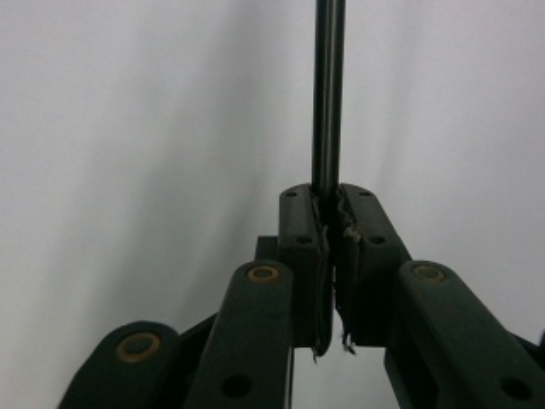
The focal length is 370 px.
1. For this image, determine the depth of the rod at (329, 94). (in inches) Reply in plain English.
Relative to the camera, the rod at (329, 94) sits at a depth of 3.3 inches.
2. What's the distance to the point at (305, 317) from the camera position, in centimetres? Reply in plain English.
The camera sees the point at (305, 317) at a depth of 8.1 centimetres.
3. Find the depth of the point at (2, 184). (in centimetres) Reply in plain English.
The point at (2, 184) has a depth from the camera of 17.8 centimetres.
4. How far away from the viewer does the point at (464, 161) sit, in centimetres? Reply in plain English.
In this image, the depth of the point at (464, 161) is roughly 16.1 centimetres.
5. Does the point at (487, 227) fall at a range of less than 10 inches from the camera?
Yep.
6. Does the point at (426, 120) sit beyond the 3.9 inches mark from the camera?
Yep.
